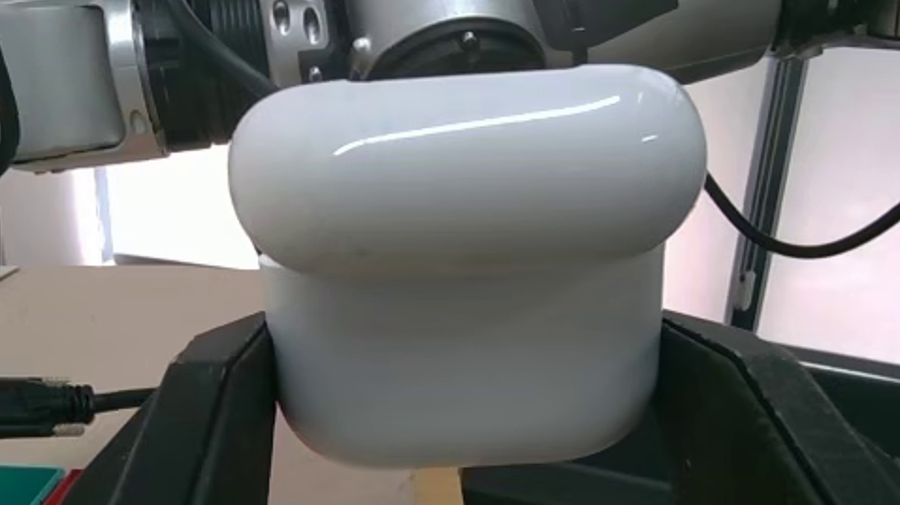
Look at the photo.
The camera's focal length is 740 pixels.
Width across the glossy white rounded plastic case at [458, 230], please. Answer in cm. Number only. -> 4.7
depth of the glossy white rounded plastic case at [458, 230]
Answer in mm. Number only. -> 77
